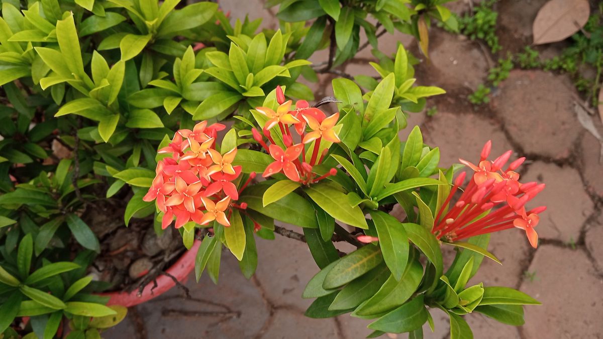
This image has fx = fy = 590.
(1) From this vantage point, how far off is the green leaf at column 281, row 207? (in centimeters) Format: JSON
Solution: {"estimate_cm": 51.5}
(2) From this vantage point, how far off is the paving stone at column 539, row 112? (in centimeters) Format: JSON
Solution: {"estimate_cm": 118.4}
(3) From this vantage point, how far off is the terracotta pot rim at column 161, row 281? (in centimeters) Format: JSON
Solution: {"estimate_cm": 82.6}
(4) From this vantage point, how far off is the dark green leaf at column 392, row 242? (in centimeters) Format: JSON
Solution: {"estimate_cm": 49.1}
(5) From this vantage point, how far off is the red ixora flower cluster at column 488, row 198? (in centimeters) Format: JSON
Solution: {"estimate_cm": 50.3}
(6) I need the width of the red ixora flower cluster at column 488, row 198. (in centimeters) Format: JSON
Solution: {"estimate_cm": 9.4}
